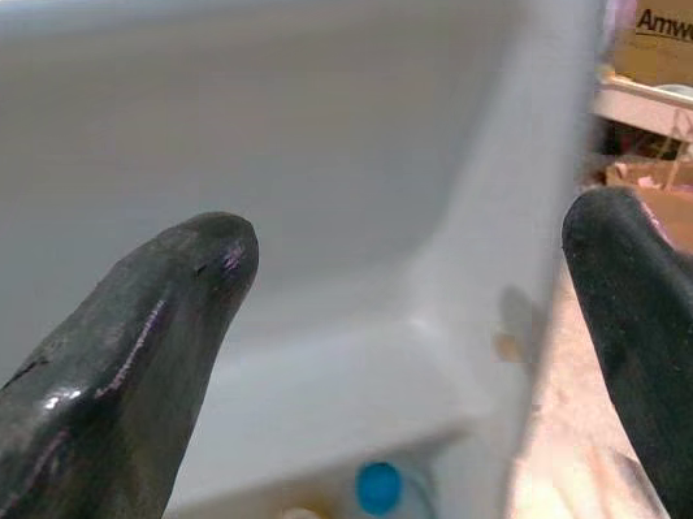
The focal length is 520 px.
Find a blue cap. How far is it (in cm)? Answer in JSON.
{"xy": [380, 488], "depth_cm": 35.9}
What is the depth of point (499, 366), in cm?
24.2
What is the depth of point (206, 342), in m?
0.08
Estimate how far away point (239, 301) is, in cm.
9.6
